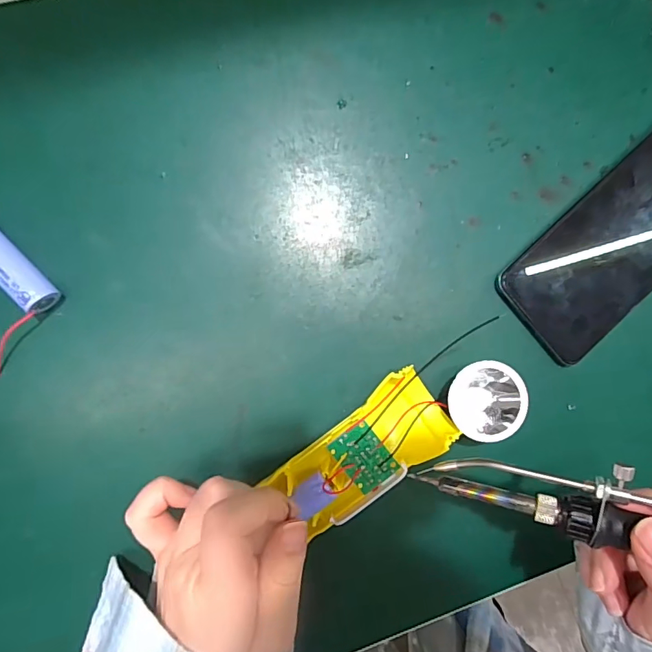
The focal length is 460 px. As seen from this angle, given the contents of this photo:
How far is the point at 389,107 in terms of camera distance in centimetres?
27.9

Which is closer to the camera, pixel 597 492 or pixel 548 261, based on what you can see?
pixel 597 492

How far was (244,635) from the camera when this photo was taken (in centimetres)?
18.4

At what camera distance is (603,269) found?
0.270 m

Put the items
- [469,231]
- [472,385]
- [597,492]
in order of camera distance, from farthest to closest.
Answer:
[469,231] > [472,385] > [597,492]

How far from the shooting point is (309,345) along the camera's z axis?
0.274m

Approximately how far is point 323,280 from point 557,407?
0.167 meters

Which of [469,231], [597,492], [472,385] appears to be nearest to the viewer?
[597,492]

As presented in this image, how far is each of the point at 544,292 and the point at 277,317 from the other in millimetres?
161

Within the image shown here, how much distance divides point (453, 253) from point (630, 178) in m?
0.118

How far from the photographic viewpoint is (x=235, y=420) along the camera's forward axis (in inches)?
10.66

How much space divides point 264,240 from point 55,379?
0.136 meters

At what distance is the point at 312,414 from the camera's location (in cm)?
27.2

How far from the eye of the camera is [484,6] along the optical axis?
0.286 meters

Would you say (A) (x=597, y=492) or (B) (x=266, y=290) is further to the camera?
(B) (x=266, y=290)

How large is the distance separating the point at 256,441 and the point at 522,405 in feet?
0.504

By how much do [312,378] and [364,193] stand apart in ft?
0.367

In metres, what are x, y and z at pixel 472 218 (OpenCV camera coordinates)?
(0.089, -0.064, 0.279)

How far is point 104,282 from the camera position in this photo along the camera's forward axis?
0.269 meters

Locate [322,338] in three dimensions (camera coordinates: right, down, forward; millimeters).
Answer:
(-1, 8, 274)

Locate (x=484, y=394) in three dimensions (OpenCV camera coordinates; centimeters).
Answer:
(8.9, 3.9, 24.9)

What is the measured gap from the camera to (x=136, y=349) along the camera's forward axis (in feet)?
0.892
